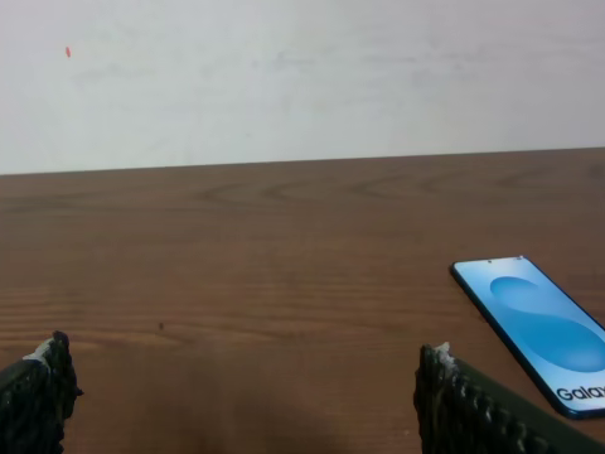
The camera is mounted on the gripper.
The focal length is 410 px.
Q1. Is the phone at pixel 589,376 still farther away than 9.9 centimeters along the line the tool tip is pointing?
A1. yep

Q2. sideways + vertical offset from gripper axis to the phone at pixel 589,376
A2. right by 22.9 centimeters, down by 13.7 centimeters

